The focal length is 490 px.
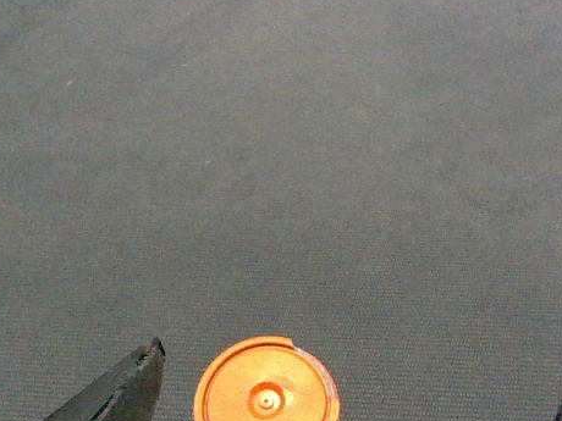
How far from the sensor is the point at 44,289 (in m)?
0.289

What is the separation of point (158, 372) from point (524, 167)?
325 millimetres

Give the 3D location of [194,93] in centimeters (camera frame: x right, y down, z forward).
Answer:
(-7.5, -10.2, 44.4)

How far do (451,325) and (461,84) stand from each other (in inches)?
10.22

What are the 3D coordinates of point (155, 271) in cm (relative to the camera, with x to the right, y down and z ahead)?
(-7.4, 3.7, 29.4)

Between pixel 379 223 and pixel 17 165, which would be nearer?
pixel 379 223

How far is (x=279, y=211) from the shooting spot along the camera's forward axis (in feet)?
1.071

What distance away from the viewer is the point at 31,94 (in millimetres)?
455

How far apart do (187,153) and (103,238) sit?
9.7 cm

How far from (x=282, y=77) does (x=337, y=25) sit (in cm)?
12.3

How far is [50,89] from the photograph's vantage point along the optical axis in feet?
1.511

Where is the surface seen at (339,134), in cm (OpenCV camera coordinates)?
(4.6, -5.9, 38.9)

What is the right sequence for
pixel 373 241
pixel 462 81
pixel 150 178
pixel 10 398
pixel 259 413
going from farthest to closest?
pixel 462 81
pixel 150 178
pixel 373 241
pixel 10 398
pixel 259 413

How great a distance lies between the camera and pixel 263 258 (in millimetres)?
297

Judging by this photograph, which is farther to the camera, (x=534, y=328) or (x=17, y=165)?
(x=17, y=165)

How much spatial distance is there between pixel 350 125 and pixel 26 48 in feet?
1.157

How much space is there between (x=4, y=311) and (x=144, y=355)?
0.222 metres

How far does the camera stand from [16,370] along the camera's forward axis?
251mm

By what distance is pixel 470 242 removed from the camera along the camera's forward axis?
0.299m

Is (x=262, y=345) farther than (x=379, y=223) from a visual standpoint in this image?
No

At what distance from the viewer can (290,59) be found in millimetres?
484

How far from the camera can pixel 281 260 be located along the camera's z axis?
295mm

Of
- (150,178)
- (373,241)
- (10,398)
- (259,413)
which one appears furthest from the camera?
(150,178)
